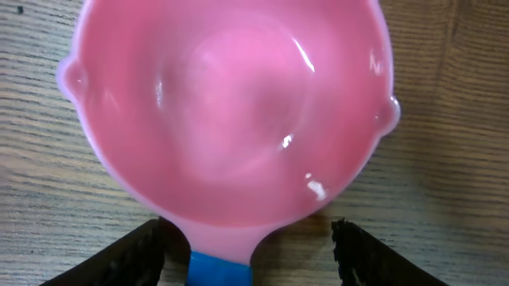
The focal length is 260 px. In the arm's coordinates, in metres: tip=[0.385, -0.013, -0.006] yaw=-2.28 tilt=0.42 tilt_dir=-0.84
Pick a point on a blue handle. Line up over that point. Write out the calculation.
Blue handle: pixel (219, 268)
Where the gripper would land: (252, 234)
Error right in the image ≈ -0.011 m
Error up in the image ≈ -0.001 m
Image right, in the arm's axes = (cos(yaw), sin(yaw)) = (cos(-2.28), sin(-2.28)) = (-0.651, -0.759)
Image up, in the arm's axes = (-sin(yaw), cos(yaw)) = (0.759, -0.651)
Move = error right × image right + error up × image up = -0.011 × (-0.651, -0.759) + (-0.001) × (0.759, -0.651) = (0.006, 0.009) m
New position = tip + move = (0.385, -0.013) + (0.006, 0.009) = (0.391, -0.004) m
Length of the move = √(0.006² + 0.009²) = 0.011 m
Lined up before the move (within 0.02 m)? 0.011 < 0.02, so yes
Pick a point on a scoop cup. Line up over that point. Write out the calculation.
Scoop cup: pixel (231, 112)
Where the gripper would land: (252, 234)
Error right in the image ≈ -0.008 m
Error up in the image ≈ 0.045 m
Image right, in the arm's axes = (cos(yaw), sin(yaw)) = (cos(-2.28), sin(-2.28)) = (-0.651, -0.759)
Image up, in the arm's axes = (-sin(yaw), cos(yaw)) = (0.759, -0.651)
Move = error right × image right + error up × image up = -0.008 × (-0.651, -0.759) + 0.045 × (0.759, -0.651) = (0.039, -0.023) m
New position = tip + move = (0.385, -0.013) + (0.039, -0.023) = (0.424, -0.036) m
Length of the move = √(0.039² + (-0.023)²) = 0.045 m
Lined up before the move (within 0.02 m)? 0.045 ≥ 0.02, so no
